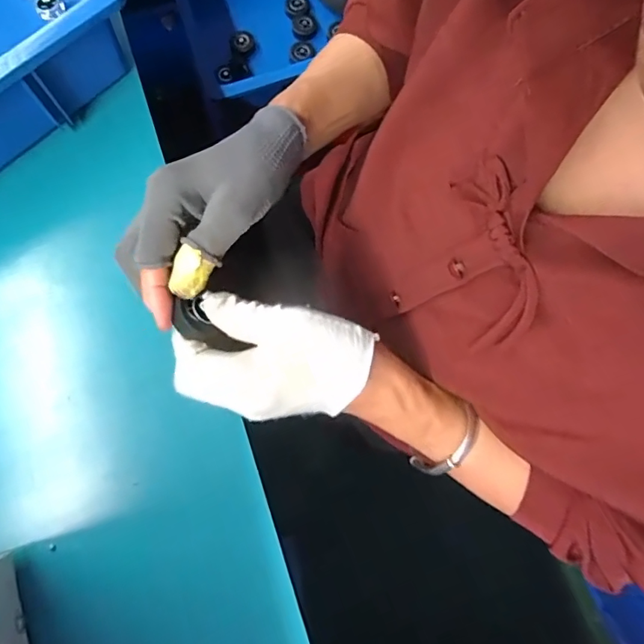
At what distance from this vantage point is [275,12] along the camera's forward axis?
0.776 m

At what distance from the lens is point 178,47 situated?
36.97 inches

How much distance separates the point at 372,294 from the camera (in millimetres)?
405

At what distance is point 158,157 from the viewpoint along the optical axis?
0.460 metres

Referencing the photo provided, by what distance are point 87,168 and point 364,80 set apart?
0.264 metres

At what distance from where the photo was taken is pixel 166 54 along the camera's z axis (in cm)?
93.9

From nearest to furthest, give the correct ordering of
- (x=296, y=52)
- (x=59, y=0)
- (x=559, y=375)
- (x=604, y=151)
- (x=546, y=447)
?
(x=604, y=151) < (x=559, y=375) < (x=546, y=447) < (x=59, y=0) < (x=296, y=52)

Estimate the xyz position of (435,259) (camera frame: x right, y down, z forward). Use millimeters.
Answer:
(72, -42, 316)

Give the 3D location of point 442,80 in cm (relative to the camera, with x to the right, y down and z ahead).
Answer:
(6.8, -13.7, 26.6)

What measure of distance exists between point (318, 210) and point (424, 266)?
0.609ft

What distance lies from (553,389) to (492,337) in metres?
0.039

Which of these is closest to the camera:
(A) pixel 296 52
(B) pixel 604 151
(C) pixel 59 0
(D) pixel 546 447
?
(B) pixel 604 151

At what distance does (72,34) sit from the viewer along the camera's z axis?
30.6 centimetres

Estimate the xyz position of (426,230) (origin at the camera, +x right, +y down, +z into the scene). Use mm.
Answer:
(67, -62, 318)

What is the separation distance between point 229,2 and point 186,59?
10.26 inches

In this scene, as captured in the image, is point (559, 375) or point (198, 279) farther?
point (198, 279)

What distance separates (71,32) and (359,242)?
0.871 ft

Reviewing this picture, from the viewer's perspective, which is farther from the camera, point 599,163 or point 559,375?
point 559,375

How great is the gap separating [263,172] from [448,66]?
4.95 inches

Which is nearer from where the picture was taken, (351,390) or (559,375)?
(559,375)

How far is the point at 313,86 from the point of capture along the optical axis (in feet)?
1.115

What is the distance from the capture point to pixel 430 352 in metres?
0.350

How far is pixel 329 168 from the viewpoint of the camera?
0.481m
